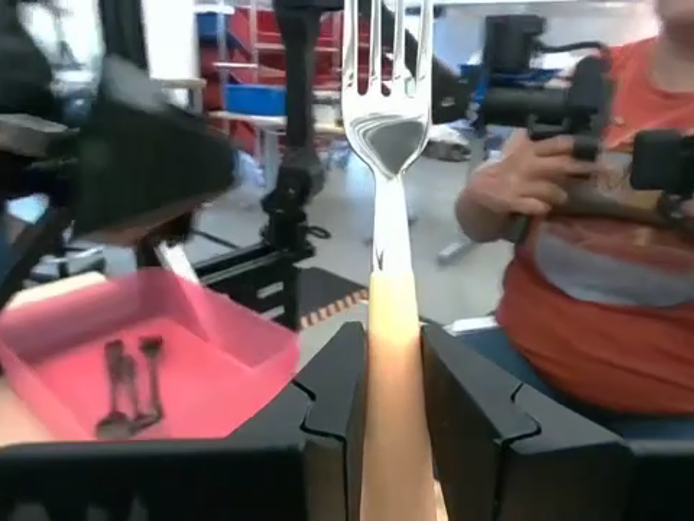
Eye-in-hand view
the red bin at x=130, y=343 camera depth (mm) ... 521
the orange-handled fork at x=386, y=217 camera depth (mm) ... 113
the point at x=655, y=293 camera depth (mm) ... 574
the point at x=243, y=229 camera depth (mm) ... 3365
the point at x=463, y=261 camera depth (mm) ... 2984
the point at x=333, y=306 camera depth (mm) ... 2350
